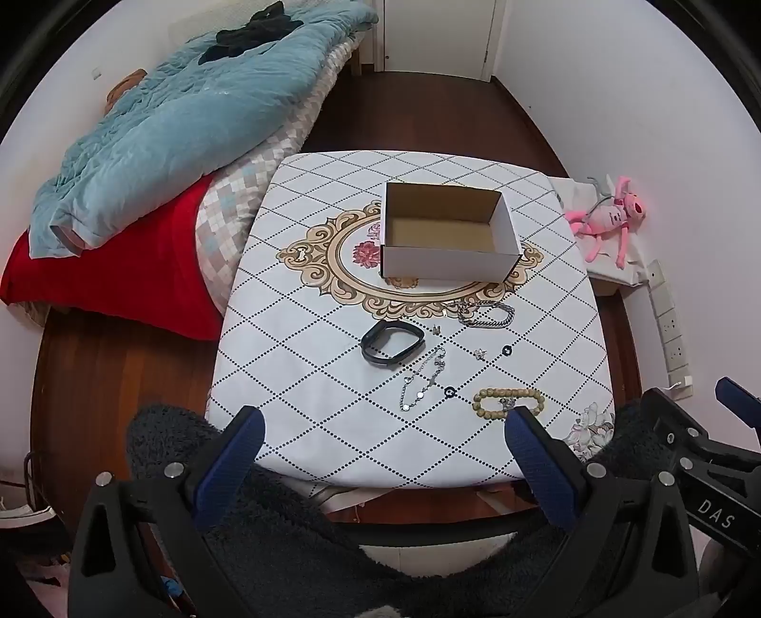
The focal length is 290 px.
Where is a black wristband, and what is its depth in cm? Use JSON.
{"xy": [374, 333], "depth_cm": 35.2}
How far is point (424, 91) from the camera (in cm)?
148.5
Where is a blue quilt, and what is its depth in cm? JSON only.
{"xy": [191, 117], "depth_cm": 34.9}
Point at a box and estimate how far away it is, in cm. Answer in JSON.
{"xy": [453, 232], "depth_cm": 42.4}
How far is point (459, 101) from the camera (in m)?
1.436
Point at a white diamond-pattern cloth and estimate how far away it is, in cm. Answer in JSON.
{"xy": [310, 288], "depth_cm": 38.6}
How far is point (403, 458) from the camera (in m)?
0.303
